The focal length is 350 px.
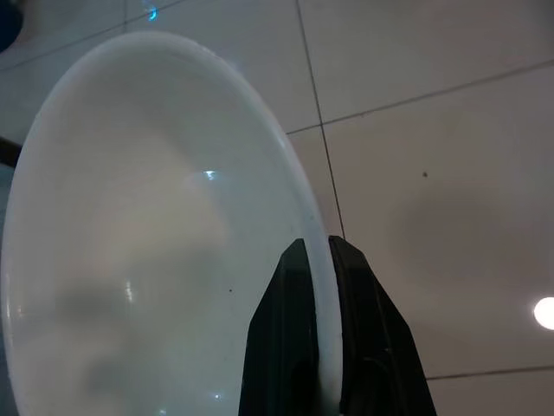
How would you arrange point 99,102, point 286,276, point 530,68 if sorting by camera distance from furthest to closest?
point 530,68
point 99,102
point 286,276

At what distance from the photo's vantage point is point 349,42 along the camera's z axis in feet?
3.004

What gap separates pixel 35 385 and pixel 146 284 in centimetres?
5.9

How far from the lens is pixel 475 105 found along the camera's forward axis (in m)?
0.816

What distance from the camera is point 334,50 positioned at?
0.921 metres

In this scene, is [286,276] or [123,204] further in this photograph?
[123,204]

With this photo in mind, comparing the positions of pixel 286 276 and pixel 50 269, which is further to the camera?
pixel 50 269

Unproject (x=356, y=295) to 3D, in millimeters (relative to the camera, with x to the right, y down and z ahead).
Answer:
(17, 19, 73)

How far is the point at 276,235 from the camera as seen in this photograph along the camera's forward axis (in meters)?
0.112

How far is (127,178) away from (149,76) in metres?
0.055

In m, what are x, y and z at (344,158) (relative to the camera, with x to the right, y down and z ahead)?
(0.166, -0.108, 0.845)

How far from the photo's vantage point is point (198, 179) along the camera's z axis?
0.133m

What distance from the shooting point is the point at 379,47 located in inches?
35.01

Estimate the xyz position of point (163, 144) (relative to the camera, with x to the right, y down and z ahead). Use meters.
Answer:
(-0.042, -0.022, 0.133)

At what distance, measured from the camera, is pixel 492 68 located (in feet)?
2.708

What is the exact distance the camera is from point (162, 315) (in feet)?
0.489

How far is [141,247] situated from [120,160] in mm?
38

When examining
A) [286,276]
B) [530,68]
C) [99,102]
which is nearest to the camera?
[286,276]

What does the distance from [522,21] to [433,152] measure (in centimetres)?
38.2

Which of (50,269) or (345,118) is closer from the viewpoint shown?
(50,269)

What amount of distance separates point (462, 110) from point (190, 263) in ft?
2.815

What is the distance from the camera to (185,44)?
0.088m
